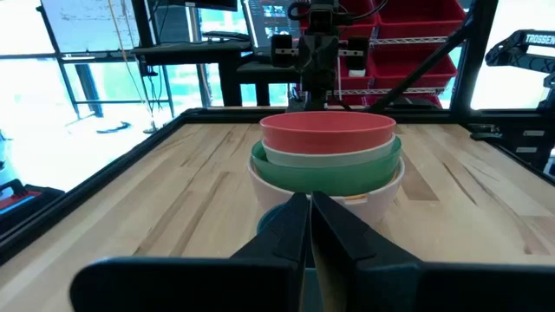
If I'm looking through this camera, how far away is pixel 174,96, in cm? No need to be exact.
approx. 285 cm
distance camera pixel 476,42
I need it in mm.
approx. 737 mm
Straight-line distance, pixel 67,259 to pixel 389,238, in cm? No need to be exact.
approx. 37 cm
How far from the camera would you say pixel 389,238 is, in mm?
approx. 317 mm
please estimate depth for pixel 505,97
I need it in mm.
approx. 1184 mm
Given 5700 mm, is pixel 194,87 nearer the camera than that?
yes
